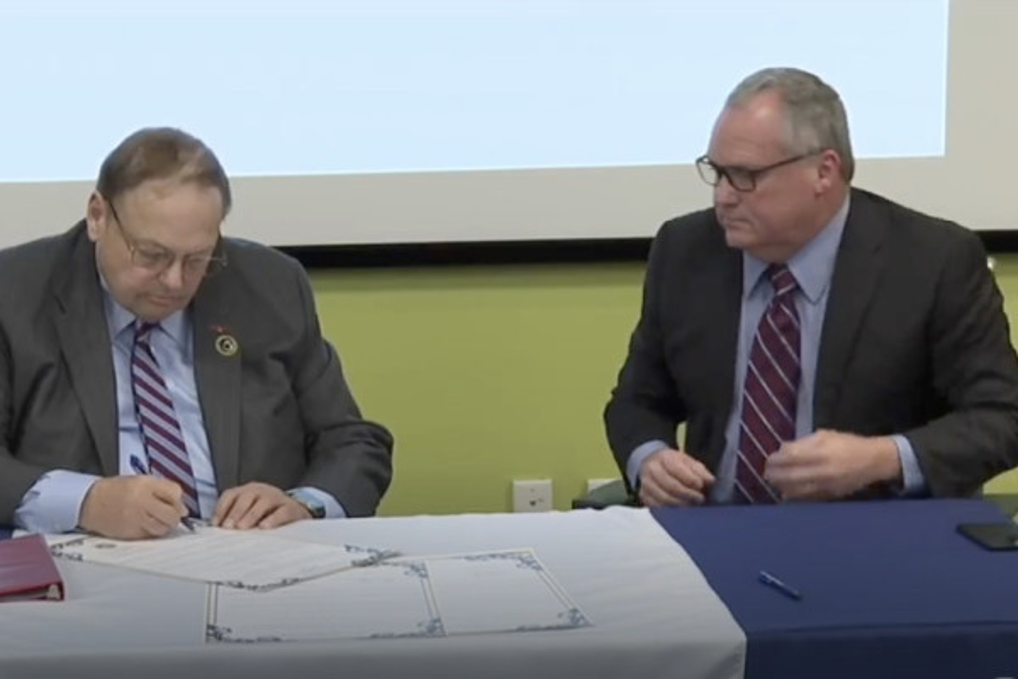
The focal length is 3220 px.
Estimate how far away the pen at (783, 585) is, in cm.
364.6
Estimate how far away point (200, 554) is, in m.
3.759
